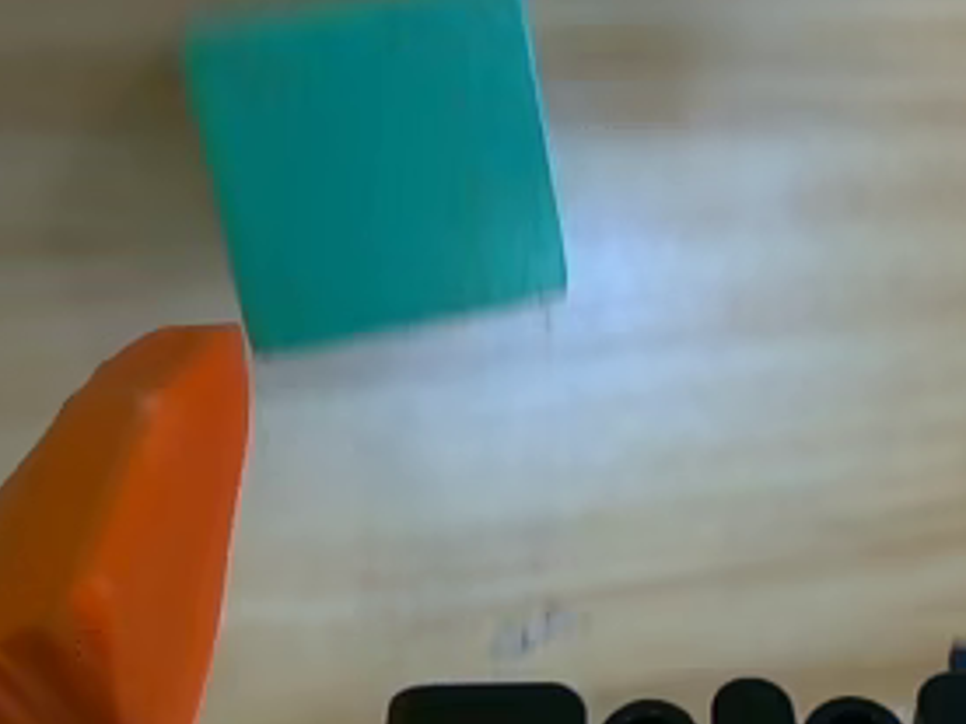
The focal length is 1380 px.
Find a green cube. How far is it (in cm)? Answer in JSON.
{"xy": [376, 155], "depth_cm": 16.4}
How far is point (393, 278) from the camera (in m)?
0.168
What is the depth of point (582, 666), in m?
0.237
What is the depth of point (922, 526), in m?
0.243
